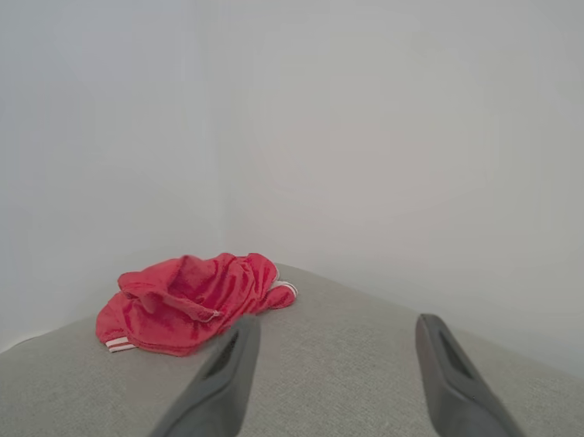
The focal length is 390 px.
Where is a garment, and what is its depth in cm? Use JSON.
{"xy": [180, 300], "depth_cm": 37.4}
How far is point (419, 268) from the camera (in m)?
0.612
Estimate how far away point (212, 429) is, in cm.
7.8
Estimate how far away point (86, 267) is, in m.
0.849
